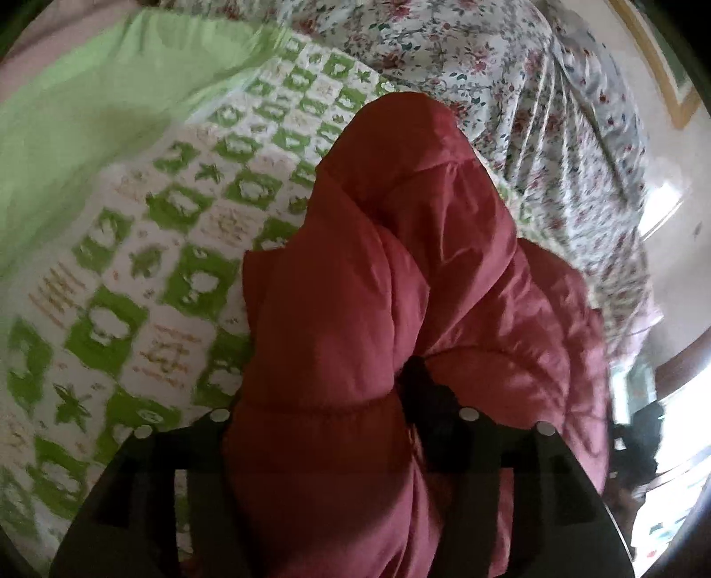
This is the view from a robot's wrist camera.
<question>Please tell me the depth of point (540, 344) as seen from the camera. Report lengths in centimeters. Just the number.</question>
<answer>13.5</answer>
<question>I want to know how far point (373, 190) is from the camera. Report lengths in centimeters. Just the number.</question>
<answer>11.5</answer>
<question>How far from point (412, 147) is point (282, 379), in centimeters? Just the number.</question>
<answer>11.2</answer>
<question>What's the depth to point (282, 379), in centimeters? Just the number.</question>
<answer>7.6</answer>
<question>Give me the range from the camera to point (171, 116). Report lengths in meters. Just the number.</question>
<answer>0.193</answer>
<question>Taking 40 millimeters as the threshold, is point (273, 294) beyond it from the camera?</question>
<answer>yes</answer>
